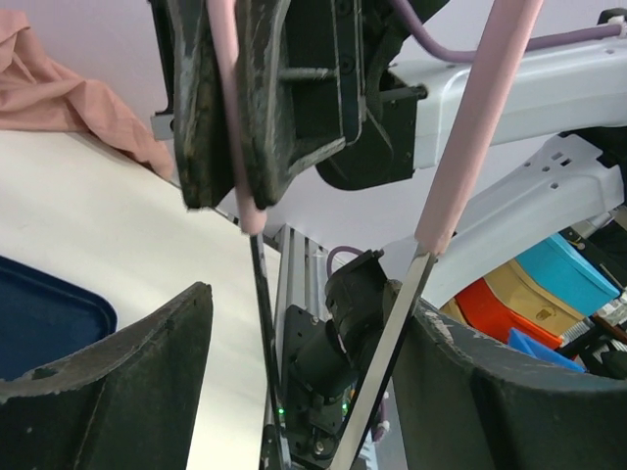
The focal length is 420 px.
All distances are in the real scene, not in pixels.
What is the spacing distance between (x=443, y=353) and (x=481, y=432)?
20 mm

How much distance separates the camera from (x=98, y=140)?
527 millimetres

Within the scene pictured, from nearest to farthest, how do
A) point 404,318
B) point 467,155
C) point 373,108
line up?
point 467,155 < point 404,318 < point 373,108

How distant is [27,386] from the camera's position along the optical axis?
6.1 cm

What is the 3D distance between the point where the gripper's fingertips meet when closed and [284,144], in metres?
0.063

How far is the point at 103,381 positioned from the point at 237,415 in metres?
0.321

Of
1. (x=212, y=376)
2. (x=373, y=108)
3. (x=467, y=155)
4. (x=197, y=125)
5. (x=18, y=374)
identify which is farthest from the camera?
(x=212, y=376)

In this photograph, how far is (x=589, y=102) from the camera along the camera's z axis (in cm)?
28.3

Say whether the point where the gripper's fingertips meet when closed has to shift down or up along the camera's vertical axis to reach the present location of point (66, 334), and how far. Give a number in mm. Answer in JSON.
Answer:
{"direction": "down", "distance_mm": 55}

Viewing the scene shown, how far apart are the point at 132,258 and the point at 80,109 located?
0.204m

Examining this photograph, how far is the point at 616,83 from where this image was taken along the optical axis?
27.9 centimetres

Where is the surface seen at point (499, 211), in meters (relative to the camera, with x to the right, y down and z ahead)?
(0.152, -0.020, 0.351)

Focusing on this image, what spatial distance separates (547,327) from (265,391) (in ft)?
1.791

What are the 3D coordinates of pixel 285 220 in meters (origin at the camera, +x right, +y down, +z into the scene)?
(-0.047, -0.024, 0.705)

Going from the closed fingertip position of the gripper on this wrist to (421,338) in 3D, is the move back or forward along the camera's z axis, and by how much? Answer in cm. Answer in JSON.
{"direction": "back", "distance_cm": 4.6}

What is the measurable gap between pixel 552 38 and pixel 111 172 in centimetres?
45.6

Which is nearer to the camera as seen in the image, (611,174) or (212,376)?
(611,174)

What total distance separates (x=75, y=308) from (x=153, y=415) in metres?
0.288

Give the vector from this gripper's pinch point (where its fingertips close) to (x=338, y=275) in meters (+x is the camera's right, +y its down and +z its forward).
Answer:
(0.029, 0.019, 0.252)

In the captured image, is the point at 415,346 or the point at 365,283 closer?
the point at 415,346

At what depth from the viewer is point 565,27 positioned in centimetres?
56.3

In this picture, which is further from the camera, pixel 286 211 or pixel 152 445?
pixel 286 211

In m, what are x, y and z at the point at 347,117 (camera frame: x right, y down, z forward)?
(0.012, -0.041, 0.148)

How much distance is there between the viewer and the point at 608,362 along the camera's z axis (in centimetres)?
334.4

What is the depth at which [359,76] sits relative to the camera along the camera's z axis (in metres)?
0.148

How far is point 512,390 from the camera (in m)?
0.062

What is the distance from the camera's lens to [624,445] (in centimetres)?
4.4
